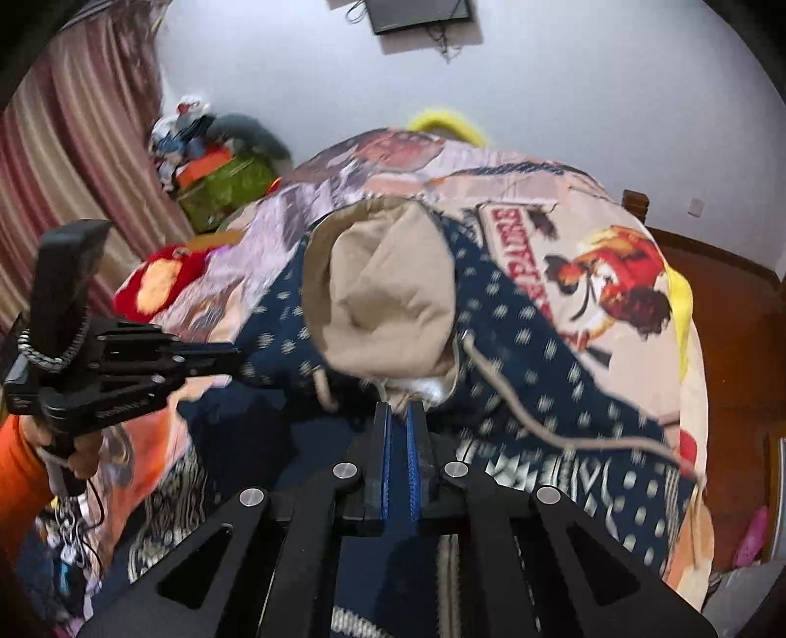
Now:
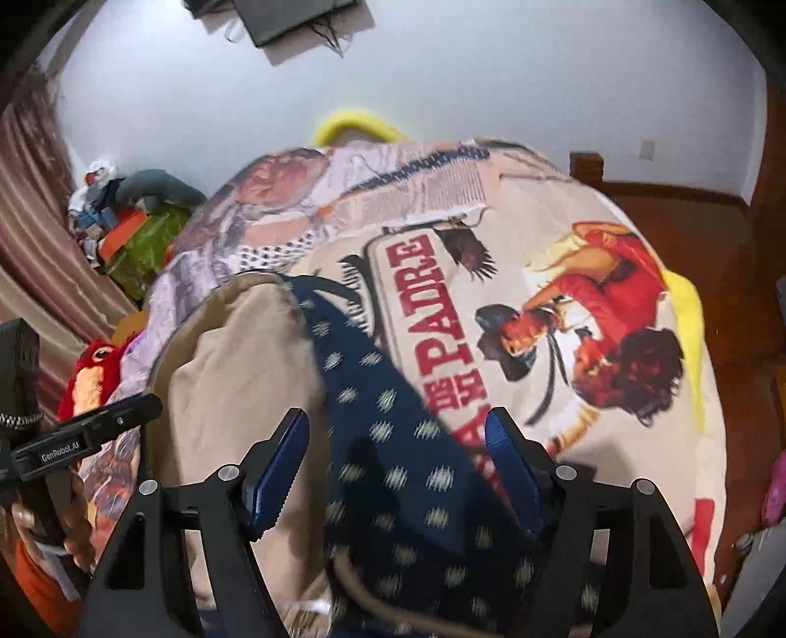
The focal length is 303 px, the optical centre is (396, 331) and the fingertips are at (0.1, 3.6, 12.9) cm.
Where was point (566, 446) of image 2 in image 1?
[593, 337]
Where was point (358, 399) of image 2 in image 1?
[477, 275]
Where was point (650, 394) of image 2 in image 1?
[647, 321]
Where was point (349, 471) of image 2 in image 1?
[472, 302]
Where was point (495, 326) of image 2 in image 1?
[556, 265]
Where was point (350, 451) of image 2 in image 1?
[472, 294]
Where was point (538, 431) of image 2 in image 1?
[577, 324]
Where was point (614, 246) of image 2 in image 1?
[635, 242]
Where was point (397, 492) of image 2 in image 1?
[500, 320]
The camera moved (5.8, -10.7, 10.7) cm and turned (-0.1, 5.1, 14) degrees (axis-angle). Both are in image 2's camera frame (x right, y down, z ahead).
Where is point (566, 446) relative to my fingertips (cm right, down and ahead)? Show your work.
In image 1: (593, 337)
Lens distortion: too large to triangulate
Depth: about 15.1 cm
Right of the camera: about 10.2 cm
Down from the camera: about 6.9 cm
Offset = (right, down, depth) - fingertips = (10.2, 6.9, 15.1) - (0.1, 3.6, 12.9) = (10.1, 3.3, 2.2) cm
Is that point where the fingertips would close? no
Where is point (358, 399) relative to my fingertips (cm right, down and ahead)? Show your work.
In image 1: (477, 275)
Lens distortion: small
Corrected for the turn = (477, 275) rotated by (0.1, -5.1, -14) degrees = (433, 261)
Parallax in y = 261 - 399 = -138 px
Pixels from centre = 261 - 331 = -70 px
Depth = (focal length * move down - pixels from centre * move ahead) / parallax = (303 * (-10.7) - (-70) * 10.7) / (-138) = (-3242.1 - (-749)) / (-138) = -2493.1 / (-138) = 18.1 cm
Right of the camera = (x - centre x) * depth / focal length = (358 - 396) * 18.1 / 303 = -2.3 cm
Down from the camera = (y - centre y) * depth / focal length = (399 - 331) * 18.1 / 303 = 4.1 cm
Offset = (right, down, depth) - fingertips = (-2.3, 4.1, 18.1) - (0.1, 3.6, 12.9) = (-2.4, 0.5, 5.2) cm
Is that point where the fingertips would close? no
